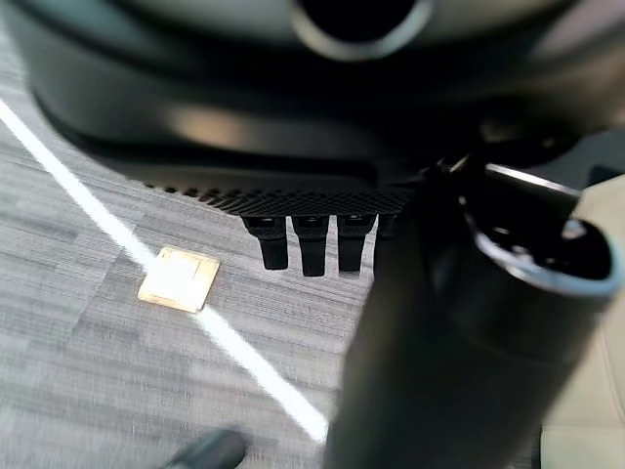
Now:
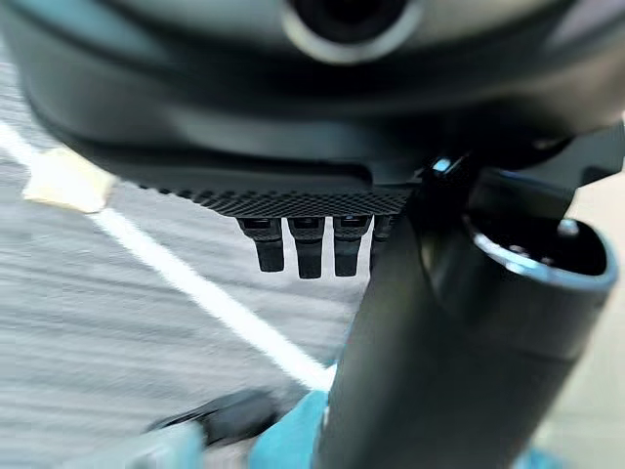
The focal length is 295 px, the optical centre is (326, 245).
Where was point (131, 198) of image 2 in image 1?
[224, 283]
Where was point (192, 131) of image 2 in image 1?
moved
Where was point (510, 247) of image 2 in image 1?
on the gripper
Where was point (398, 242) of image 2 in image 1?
on the gripper
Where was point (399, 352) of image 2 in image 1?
on the gripper
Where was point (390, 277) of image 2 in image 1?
on the gripper
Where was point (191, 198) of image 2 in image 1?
on the gripper
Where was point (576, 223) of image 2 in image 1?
on the gripper
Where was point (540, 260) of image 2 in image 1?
on the gripper
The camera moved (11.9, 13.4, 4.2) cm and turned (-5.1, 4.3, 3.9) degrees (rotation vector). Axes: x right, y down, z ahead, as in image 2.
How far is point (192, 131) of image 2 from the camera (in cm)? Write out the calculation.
Same point in image 1: it moved, so can't triangulate
Depth by eye ≈ 5.2 cm
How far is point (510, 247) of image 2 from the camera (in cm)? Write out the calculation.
Same point in image 1: it moves with the camera, so can't triangulate
Depth by eye ≈ 5.1 cm
